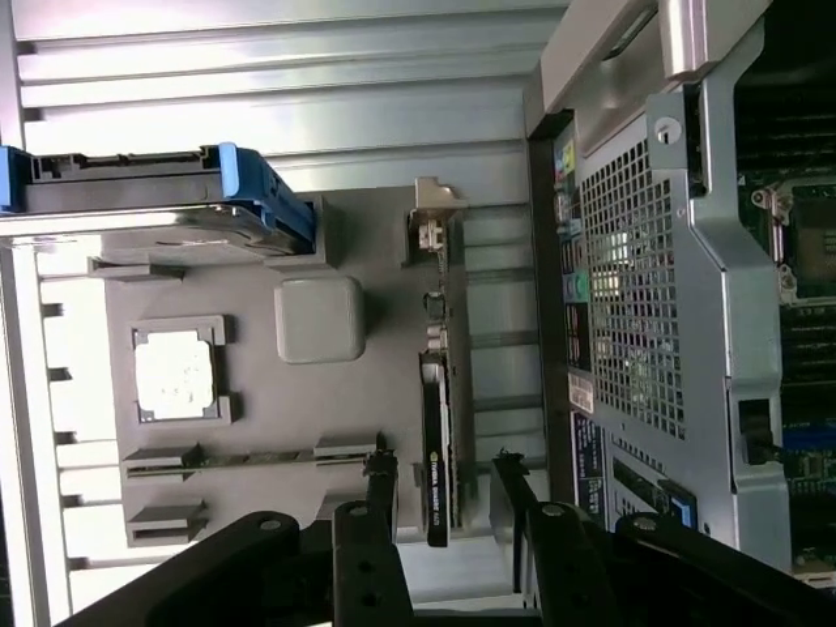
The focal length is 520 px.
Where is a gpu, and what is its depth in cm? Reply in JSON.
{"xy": [435, 430], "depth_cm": 24.1}
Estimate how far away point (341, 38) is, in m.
0.31
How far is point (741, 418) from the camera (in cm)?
15.4
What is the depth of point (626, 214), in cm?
21.3
